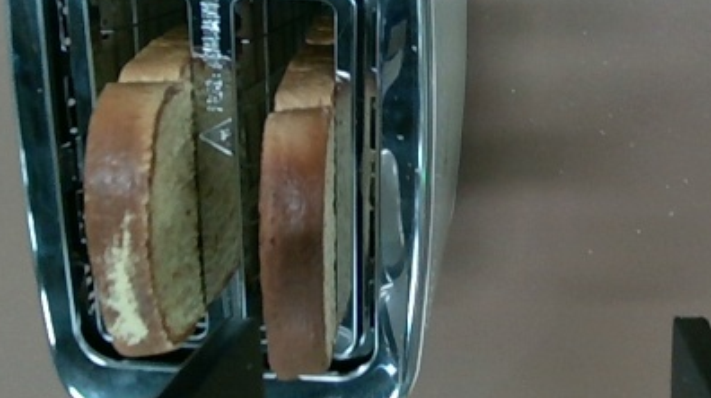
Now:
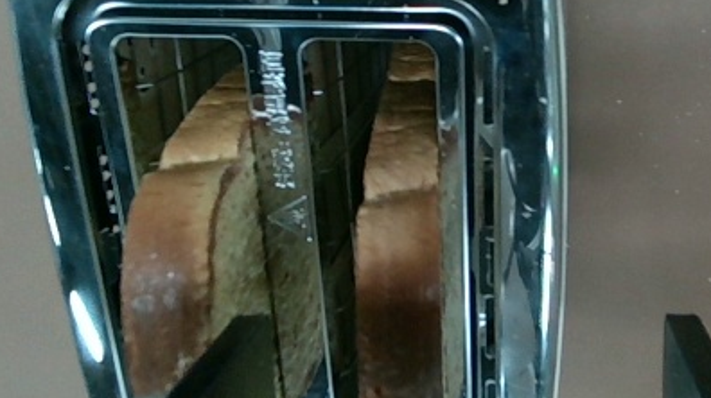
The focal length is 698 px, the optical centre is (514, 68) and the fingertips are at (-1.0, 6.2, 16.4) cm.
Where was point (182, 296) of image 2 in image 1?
[130, 168]
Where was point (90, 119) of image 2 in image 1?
[61, 54]
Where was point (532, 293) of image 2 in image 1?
[403, 202]
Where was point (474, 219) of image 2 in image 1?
[362, 146]
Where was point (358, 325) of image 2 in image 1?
[261, 204]
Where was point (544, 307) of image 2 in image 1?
[415, 216]
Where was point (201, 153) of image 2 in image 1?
[151, 75]
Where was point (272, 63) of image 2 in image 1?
[210, 12]
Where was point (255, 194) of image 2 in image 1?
[191, 115]
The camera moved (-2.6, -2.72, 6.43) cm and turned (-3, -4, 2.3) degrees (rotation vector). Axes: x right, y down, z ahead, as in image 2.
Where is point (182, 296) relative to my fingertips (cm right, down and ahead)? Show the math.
Match in image 1: (130, 168)
Lens distortion: small
Corrected for the turn = (130, 168) rotated by (3, 4, -2.3) degrees = (197, 142)
Shift in y = 142 - 296 = -154 px
Pixels from centre = 142 - 68 = 74 px
Depth = (focal length · move down - pixels from centre · move ahead) / shift = (698 · (-2.72) - 74 · 6.43) / (-154) = (-1898.56 - 475.82) / (-154) = -2374.38 / (-154) = 15.4 cm
Right of the camera = (x - centre x) · depth / focal length = (182 - 514) · 15.4 / 698 = -7.3 cm
Down from the camera = (y - centre y) · depth / focal length = (296 - 68) · 15.4 / 698 = 5.0 cm
From the fingertips = (right, down, depth) - fingertips = (-7.3, 5.0, 15.4) - (-1.0, 6.2, 16.4) = (-6.3, -1.2, -1.0) cm
If I closed now, would that point be between the fingertips? no
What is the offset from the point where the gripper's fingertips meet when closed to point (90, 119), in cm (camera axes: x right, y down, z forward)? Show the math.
Match in image 1: (61, 54)
Lens distortion: small
Corrected for the turn = (61, 54) rotated by (3, 4, -2.3) degrees = (126, 35)
Shift in y = 35 - 119 = -84 px
Pixels from centre = 35 - 68 = -33 px
Depth = (focal length · move down - pixels from centre · move ahead) / shift = (698 · (-2.72) - (-33) · 6.43) / (-84) = (-1898.56 - (-212.19)) / (-84) = -1686.37 / (-84) = 20.1 cm
Right of the camera = (x - centre x) · depth / focal length = (90 - 514) · 20.1 / 698 = -12.2 cm
Down from the camera = (y - centre y) · depth / focal length = (119 - 68) · 20.1 / 698 = 1.5 cm
From the fingertips = (right, down, depth) - fingertips = (-12.2, 1.5, 20.1) - (-1.0, 6.2, 16.4) = (-11.2, -4.7, 3.7) cm
If I closed now, would that point be between the fingertips? no
